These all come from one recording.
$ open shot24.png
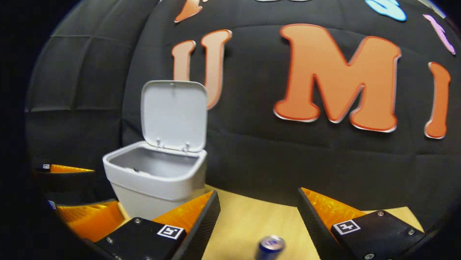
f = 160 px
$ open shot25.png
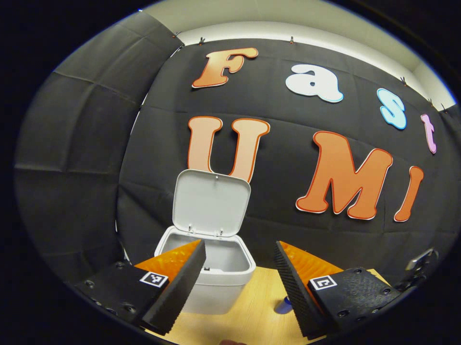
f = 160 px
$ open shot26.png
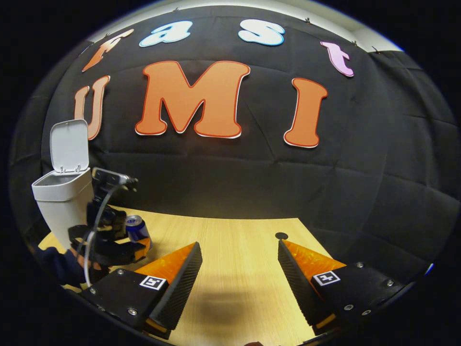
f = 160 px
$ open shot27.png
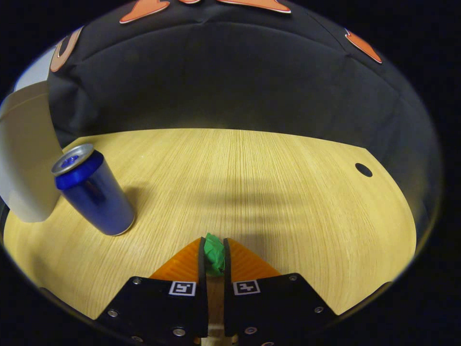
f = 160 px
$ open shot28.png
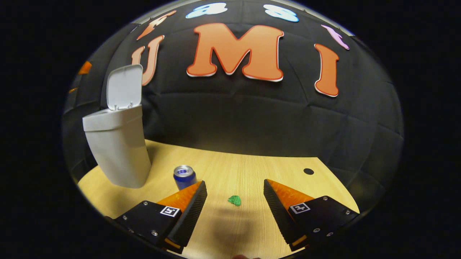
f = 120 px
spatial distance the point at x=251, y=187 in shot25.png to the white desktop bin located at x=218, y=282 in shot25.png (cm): 39.0
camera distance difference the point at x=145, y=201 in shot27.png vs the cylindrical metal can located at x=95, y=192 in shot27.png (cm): 8.9
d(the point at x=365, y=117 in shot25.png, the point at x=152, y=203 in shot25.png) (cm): 106.2
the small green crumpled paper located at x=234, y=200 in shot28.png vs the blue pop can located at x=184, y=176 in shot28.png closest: blue pop can
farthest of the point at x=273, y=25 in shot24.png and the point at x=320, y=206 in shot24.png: point at x=273, y=25 in shot24.png
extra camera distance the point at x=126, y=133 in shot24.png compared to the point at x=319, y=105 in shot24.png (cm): 38.4
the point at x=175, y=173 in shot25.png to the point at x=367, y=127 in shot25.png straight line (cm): 87.1
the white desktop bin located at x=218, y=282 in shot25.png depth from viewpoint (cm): 25.3
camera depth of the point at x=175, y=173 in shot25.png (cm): 68.1
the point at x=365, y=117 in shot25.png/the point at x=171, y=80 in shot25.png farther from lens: point at x=171, y=80 in shot25.png
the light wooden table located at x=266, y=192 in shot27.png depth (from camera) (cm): 22.5
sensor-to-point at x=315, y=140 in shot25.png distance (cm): 47.9
